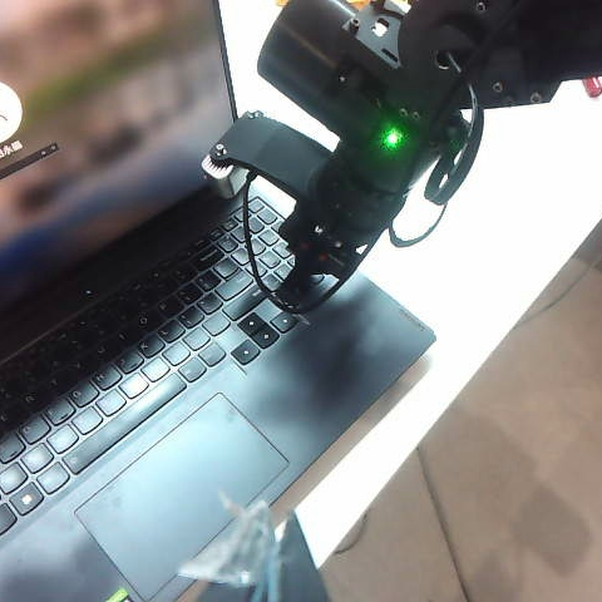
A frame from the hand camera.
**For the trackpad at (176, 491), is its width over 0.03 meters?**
yes

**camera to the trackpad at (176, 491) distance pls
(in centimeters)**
38.1

